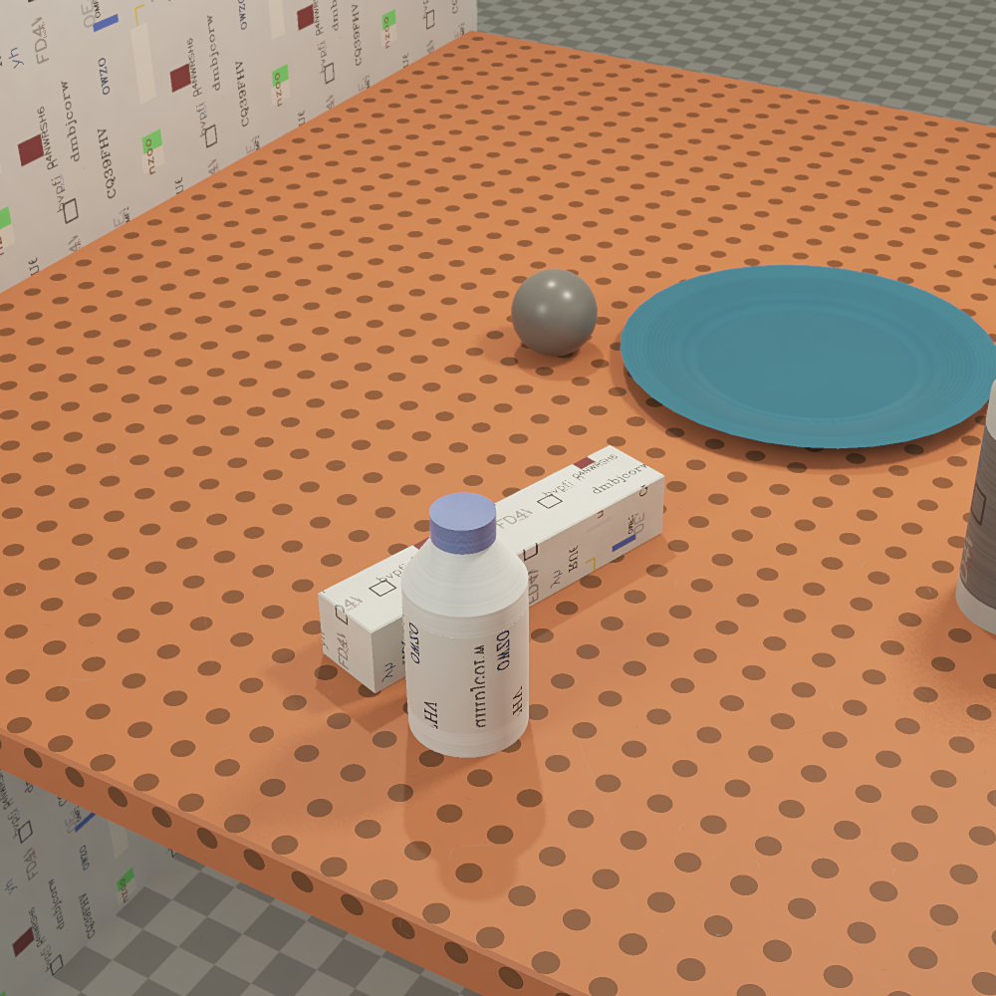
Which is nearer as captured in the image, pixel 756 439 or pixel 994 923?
pixel 994 923

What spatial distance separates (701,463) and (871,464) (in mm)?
100

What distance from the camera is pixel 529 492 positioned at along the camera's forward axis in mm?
913

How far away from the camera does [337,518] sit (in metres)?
0.964

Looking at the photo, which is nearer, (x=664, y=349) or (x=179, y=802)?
(x=179, y=802)

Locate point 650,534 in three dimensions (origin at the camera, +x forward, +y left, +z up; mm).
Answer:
(941, -85, -20)

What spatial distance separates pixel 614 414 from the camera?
41.52 inches

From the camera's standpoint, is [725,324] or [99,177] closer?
[725,324]

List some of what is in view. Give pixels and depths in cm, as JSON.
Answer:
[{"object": "box", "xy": [535, 525], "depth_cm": 88.7}, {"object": "plate", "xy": [810, 356], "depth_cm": 110.5}]

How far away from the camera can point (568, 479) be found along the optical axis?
923 millimetres

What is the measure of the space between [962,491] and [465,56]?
80.2 centimetres

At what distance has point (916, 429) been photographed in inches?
39.77

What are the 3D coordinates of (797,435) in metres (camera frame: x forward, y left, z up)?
(1.008, -0.178, 0.037)

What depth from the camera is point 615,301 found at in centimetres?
118.1

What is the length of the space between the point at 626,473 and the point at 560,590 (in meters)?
0.076

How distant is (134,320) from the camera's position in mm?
1166

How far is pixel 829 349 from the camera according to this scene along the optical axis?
1.113 metres

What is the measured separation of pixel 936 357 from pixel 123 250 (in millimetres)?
593
